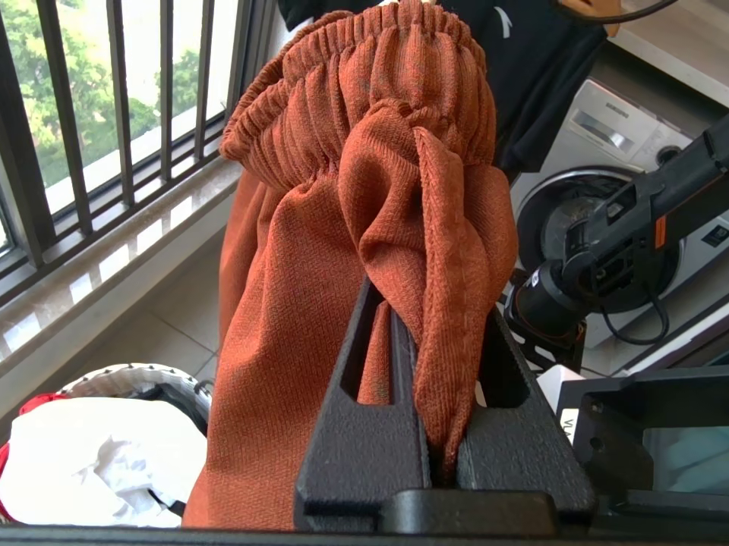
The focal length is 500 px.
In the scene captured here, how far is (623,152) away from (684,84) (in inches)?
11.01

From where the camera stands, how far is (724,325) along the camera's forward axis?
1.20 meters

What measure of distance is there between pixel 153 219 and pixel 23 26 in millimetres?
499

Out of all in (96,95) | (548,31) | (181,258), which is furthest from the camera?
(181,258)

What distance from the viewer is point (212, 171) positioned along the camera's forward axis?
54.80 inches

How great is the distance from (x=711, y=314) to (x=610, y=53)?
0.70 meters

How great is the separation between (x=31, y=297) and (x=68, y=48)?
514 millimetres

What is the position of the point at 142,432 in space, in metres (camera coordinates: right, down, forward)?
(-0.382, 0.275, 0.844)

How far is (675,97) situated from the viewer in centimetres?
111.4

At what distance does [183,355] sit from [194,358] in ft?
0.10

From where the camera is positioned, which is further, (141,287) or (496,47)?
(141,287)

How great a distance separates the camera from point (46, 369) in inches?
43.19

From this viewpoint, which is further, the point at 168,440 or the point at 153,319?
the point at 153,319

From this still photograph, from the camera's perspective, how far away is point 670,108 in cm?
107.6

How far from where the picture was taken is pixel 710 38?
49.62 inches

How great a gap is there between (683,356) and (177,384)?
47.04 inches

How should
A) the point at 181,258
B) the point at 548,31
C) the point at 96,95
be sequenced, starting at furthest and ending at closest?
the point at 181,258 > the point at 96,95 > the point at 548,31

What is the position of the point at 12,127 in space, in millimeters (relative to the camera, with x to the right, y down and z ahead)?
(-610, -253, 861)

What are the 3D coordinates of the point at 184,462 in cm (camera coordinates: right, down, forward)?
(-31.0, 32.7, 84.5)

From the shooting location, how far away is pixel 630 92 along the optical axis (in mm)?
1079

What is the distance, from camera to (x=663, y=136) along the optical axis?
103.4 cm

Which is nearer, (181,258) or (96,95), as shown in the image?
(96,95)

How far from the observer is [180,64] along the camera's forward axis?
4.030ft
